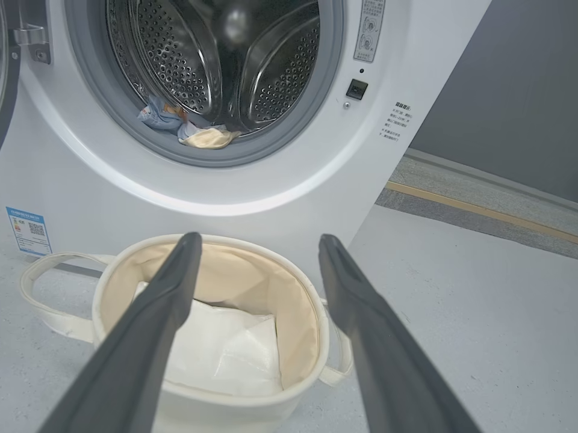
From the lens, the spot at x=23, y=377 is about 41.6 centimeters away.
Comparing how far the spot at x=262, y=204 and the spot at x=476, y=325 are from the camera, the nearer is the spot at x=262, y=204.
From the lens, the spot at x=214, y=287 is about 51.5 centimeters away.
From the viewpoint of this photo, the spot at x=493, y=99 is 128.3 centimeters away.
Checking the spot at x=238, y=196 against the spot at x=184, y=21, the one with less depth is the spot at x=238, y=196.
